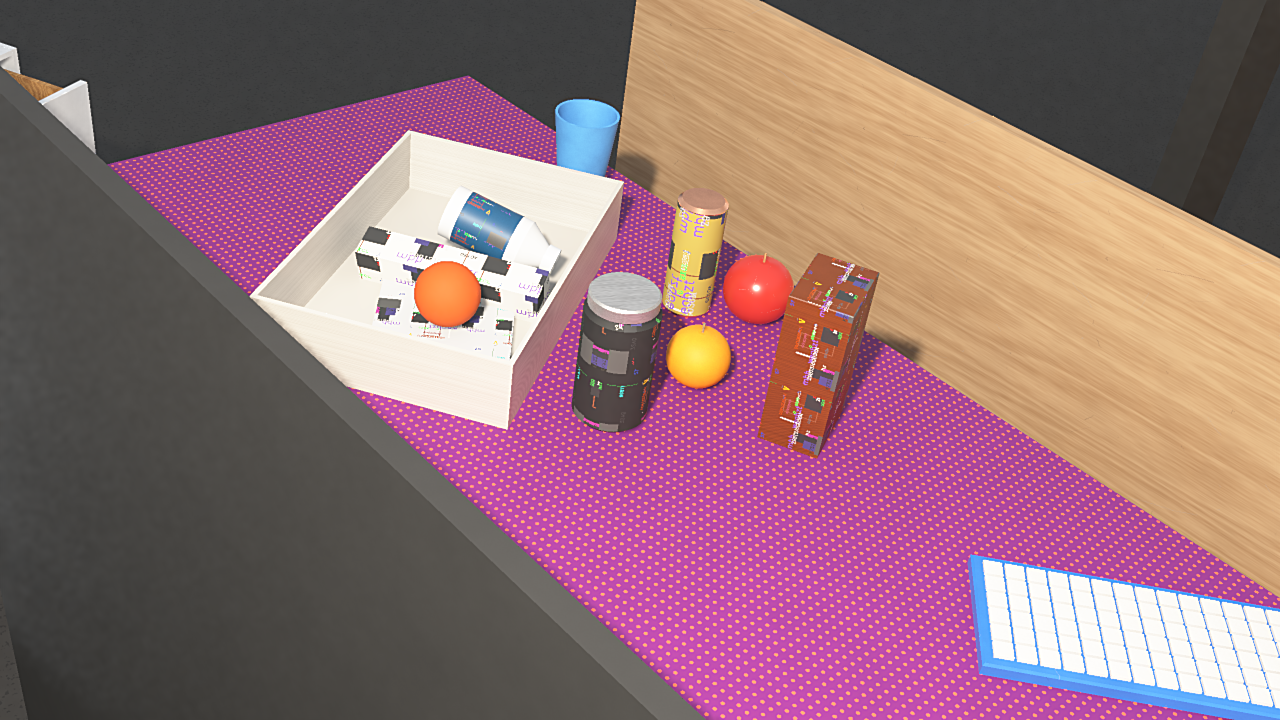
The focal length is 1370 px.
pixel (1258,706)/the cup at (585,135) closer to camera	pixel (1258,706)
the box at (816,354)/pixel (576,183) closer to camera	the box at (816,354)
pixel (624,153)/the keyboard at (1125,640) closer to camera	the keyboard at (1125,640)
